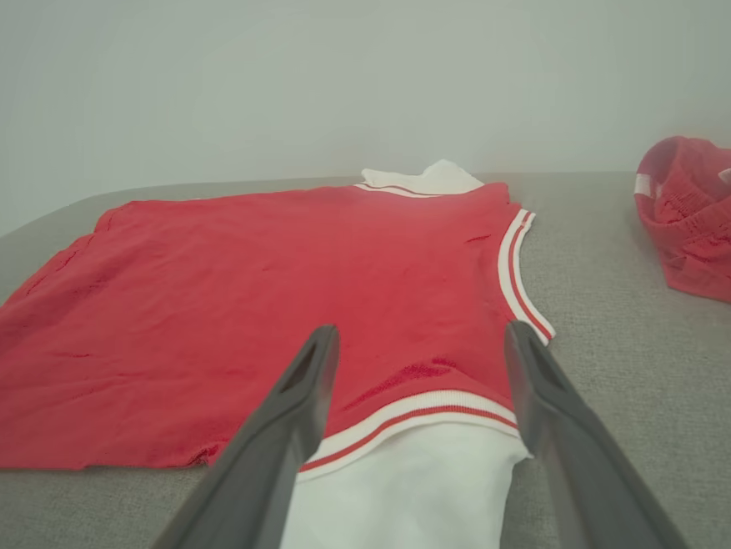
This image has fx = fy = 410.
The spot at (240,204) or the spot at (237,59), which one's closer?
spot at (240,204)
From where this photo was taken, how far away is the spot at (32,321)? (in mm) Just the number.
332
Is the spot at (588,349) nearer to the camera than the spot at (77,57), or the other way round?
spot at (588,349)
Camera distance of the spot at (139,98)? (in mm) Just the number.
806
Find the distance between the spot at (466,223) and the camera. (in mm) Just the number.
350
